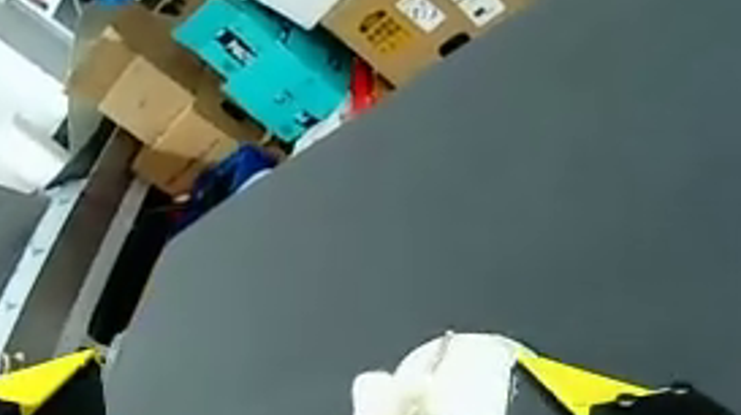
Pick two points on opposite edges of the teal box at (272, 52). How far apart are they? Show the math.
Real span ≈ 31.7 cm
Edge pixels: (229, 96), (298, 27)
Span in pixels = sqrt((298 - 229)^2 + (96 - 27)^2) = 98 px
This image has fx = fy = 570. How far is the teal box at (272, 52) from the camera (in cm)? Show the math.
Distance from the camera = focal length * real span / span in pixels = 570 * 31.7 / 98 = 184.4 cm
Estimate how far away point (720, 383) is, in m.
0.17
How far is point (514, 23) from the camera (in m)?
0.46
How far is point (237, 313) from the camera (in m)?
0.55
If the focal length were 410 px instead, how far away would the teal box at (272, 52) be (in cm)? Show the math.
Distance from the camera = focal length * real span / span in pixels = 410 * 31.7 / 98 = 132.6 cm
